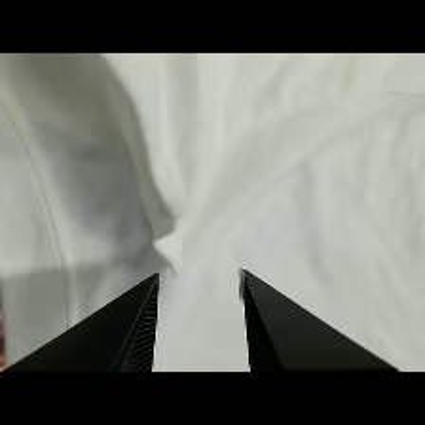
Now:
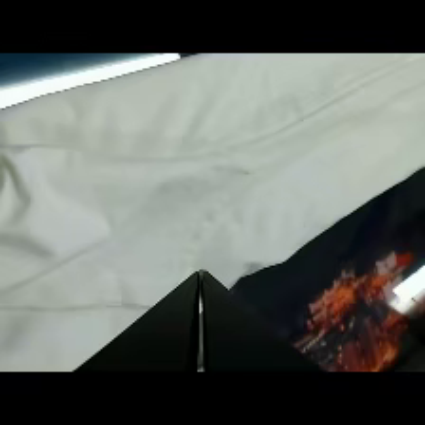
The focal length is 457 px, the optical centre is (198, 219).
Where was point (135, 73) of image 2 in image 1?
out of view
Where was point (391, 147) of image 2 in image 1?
out of view
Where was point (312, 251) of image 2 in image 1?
out of view
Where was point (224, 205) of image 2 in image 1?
[402, 204]
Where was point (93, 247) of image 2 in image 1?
[259, 224]
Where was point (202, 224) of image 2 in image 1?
[374, 222]
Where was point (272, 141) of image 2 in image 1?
out of view
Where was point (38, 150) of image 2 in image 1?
[238, 81]
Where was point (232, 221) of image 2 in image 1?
[403, 224]
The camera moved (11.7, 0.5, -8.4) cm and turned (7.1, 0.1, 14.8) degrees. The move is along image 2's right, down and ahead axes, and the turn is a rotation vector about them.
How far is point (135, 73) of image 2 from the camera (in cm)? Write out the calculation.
Match in image 1: out of view, so can't triangulate
Estimated depth ≈ 35.6 cm
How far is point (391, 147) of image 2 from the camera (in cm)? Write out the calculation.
Match in image 1: out of view, so can't triangulate
Estimated depth ≈ 52.1 cm
